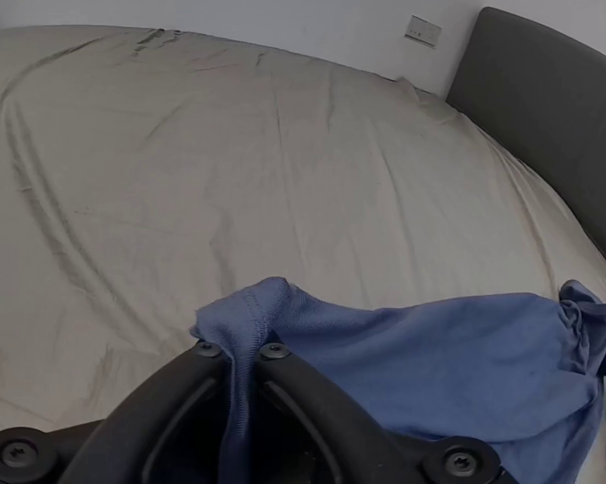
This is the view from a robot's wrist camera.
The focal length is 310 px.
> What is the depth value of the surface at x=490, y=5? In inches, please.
That's 39.8 inches.
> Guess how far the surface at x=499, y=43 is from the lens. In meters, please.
I'd say 0.963 meters.
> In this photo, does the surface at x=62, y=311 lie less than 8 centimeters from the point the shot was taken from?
No.
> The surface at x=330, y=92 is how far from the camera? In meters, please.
Somewhere near 0.787 meters.
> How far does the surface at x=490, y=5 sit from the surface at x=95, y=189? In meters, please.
1.678 meters
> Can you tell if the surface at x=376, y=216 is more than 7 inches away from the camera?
Yes.
